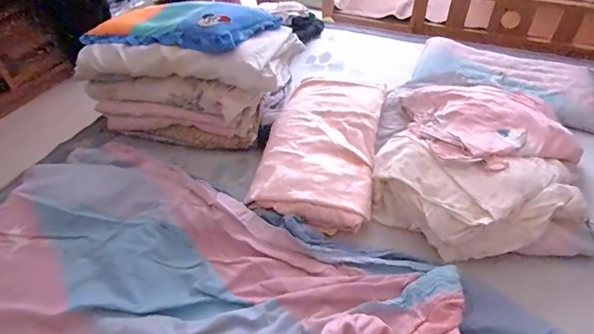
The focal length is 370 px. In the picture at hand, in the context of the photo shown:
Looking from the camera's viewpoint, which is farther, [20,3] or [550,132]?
[20,3]

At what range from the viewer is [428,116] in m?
0.969

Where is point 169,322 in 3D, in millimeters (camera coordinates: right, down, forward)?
(-221, 273, 671)

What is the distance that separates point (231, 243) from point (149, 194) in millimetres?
224

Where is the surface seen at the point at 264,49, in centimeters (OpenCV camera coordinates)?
(-8.4, -30.8, 95.6)

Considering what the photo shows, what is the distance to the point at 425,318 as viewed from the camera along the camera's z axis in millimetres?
643

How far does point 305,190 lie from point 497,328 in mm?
450

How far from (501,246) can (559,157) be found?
1.082 feet

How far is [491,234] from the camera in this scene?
0.700 meters

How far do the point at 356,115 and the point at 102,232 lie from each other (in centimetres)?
66.5

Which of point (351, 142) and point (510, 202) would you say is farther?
point (351, 142)

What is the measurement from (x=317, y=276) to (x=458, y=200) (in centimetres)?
32.7

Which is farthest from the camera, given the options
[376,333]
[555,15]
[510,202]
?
[555,15]

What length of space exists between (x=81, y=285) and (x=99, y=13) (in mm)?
1840

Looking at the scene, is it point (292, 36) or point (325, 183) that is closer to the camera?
point (325, 183)

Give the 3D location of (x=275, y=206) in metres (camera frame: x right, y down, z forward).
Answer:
(-0.048, 0.090, 0.843)

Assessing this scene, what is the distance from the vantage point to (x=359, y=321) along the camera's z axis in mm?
599

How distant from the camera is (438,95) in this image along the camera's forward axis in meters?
0.993

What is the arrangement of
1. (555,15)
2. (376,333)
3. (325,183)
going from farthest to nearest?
(555,15), (325,183), (376,333)

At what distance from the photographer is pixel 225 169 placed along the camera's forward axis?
0.980 meters

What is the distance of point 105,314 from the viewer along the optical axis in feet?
2.279

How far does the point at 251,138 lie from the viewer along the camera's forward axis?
1.033 meters

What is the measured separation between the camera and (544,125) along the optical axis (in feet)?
2.900
